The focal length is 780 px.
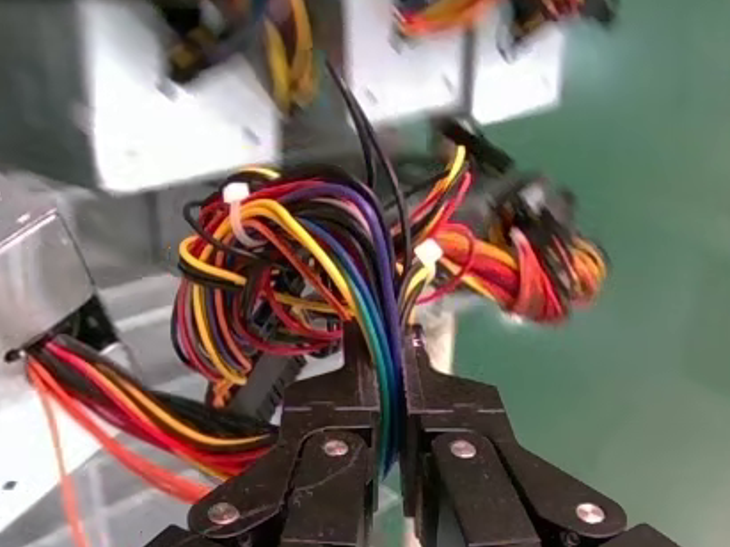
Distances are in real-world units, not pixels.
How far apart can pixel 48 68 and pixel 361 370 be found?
197 millimetres

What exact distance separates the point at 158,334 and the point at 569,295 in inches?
9.49

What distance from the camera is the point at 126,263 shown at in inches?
17.30

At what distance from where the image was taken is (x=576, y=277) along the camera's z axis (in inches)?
15.87

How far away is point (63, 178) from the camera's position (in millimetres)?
290

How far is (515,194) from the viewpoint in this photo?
0.402m

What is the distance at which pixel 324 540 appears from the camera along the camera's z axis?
9.4cm

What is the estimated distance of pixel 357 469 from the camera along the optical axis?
11.0cm

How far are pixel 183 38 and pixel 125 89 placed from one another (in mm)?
30

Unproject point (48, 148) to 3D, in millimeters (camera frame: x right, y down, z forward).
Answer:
(-120, -47, 292)

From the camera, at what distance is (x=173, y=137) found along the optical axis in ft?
0.961

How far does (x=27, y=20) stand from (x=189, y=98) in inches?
2.42

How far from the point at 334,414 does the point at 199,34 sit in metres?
0.201

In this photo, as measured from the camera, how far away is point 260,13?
0.903ft

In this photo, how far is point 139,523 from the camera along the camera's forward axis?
19.61 inches

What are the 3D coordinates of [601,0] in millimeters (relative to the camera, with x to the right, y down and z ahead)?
(101, -116, 347)

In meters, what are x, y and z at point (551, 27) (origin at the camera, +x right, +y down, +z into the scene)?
(0.099, -0.131, 0.432)
